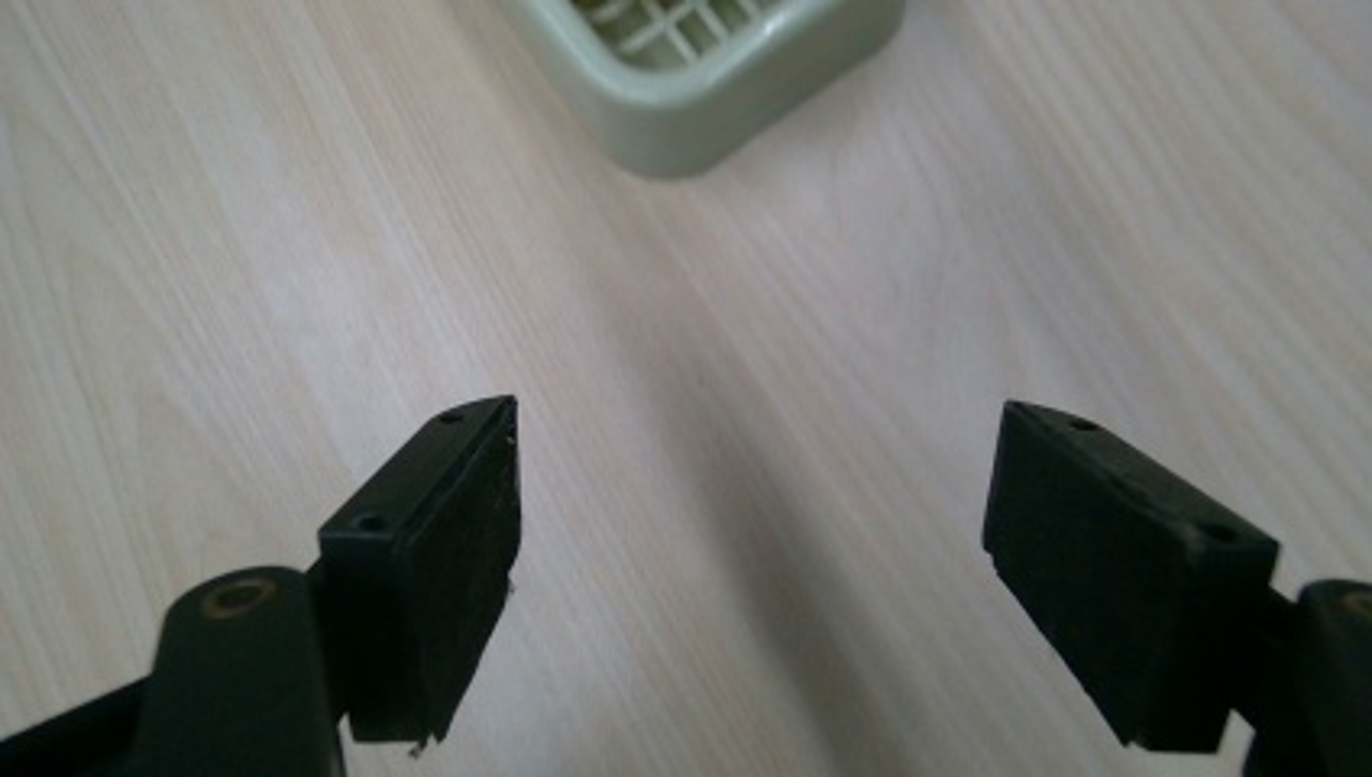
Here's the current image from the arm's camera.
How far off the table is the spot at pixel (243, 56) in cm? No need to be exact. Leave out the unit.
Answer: 0
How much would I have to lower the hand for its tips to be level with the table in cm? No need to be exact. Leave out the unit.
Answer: 5
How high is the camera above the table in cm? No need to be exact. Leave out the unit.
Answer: 16
